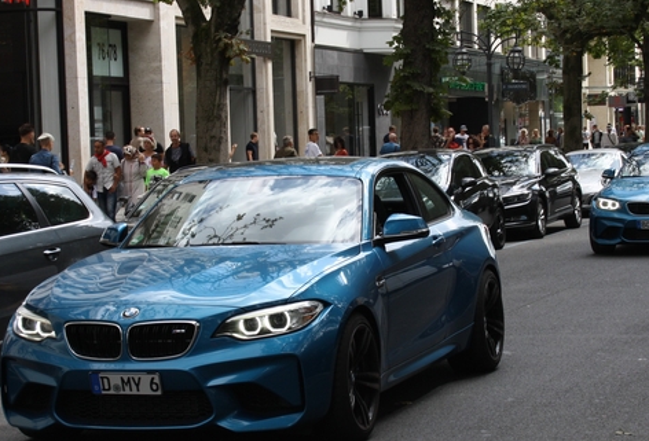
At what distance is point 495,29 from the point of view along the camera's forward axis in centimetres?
3860

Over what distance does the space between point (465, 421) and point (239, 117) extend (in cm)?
2981

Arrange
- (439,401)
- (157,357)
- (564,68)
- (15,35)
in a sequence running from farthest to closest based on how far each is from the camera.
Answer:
1. (564,68)
2. (15,35)
3. (439,401)
4. (157,357)

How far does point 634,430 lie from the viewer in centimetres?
700

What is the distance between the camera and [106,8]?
30183mm

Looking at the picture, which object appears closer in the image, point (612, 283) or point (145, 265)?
point (145, 265)

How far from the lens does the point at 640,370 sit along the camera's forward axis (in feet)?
29.0

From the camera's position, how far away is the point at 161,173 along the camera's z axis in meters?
19.6

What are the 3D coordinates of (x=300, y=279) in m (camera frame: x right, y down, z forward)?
(-0.12, 0.29, 6.57)

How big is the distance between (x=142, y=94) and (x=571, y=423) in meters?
25.9

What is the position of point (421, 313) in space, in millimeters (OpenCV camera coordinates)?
(562, 542, 7794)

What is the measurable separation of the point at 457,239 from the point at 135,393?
293 cm

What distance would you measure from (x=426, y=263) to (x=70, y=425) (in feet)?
7.96

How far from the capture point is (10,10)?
91.5ft

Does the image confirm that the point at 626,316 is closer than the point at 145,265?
No

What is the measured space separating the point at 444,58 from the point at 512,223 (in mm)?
5341

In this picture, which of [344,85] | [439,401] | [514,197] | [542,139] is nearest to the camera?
[439,401]

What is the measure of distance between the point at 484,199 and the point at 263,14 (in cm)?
1841

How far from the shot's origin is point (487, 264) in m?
9.00

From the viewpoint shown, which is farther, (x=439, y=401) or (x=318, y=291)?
(x=439, y=401)

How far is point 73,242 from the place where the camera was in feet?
34.0

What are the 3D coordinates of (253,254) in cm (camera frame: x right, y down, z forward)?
(-37, 18, 703)

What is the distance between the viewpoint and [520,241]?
2215 centimetres
